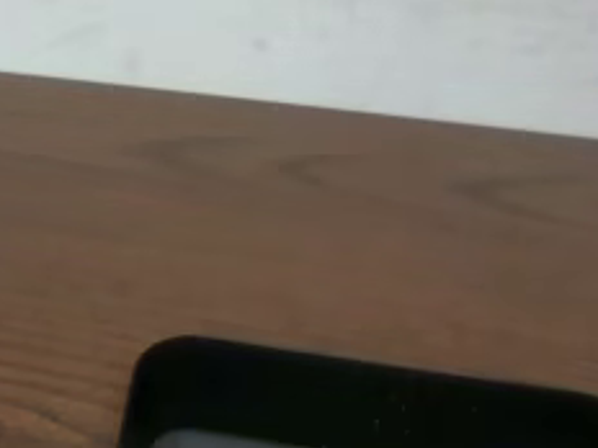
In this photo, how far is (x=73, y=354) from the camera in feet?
1.142

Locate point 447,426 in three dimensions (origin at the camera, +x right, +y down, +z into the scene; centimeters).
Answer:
(5.2, 7.5, 32.9)

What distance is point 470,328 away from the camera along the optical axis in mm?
417

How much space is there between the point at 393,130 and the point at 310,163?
89mm

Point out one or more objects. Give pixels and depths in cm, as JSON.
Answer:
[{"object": "rectangular black tray", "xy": [398, 444], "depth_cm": 33.2}]

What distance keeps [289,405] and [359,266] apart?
135 mm

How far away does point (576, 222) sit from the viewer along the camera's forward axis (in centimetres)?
52.3

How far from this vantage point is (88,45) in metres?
0.557

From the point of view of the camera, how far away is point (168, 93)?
1.913ft

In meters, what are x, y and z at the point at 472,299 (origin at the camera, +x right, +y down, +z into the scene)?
(0.082, 0.037, 0.439)

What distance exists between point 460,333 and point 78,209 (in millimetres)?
202

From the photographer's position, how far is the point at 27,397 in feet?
1.053

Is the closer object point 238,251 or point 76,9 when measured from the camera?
point 238,251

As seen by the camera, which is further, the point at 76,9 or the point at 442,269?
the point at 76,9

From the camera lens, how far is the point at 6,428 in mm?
304

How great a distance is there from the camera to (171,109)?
1.848 ft

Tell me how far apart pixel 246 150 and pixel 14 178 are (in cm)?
15.0
